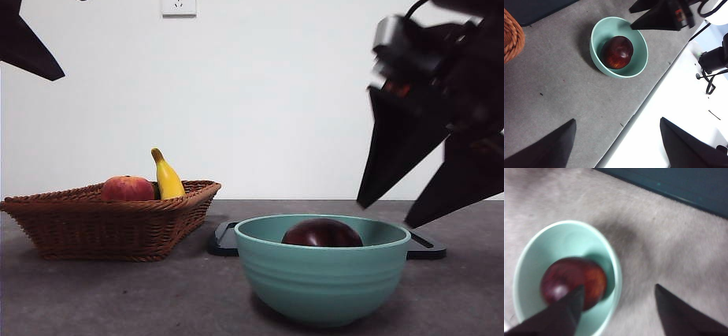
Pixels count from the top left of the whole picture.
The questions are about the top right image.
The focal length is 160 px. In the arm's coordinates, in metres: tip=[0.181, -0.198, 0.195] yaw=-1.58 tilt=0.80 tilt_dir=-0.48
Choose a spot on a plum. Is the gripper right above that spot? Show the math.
Plum: at (617, 53)
Spot straight below the gripper: (576, 132)
Offset right in the image ~ 0.051 m
Offset up in the image ~ 0.135 m
Image right, in the arm's axes = (cos(yaw), sin(yaw)) = (cos(-1.58), sin(-1.58)) = (-0.009, -1.000)
Image up, in the arm's axes = (-sin(yaw), cos(yaw)) = (1.000, -0.009)
Move = offset right * image right + offset up * image up = 0.051 * (-0.009, -1.000) + 0.135 * (1.000, -0.009) = (0.135, -0.052) m
Goal = tip + move = (0.181, -0.198) + (0.135, -0.052) = (0.316, -0.250) m
Distance to move = sqrt(0.135**2 + (-0.052)**2) = 0.145 m
Lined up (within 0.02 m)? 0.145 >= 0.02, so no
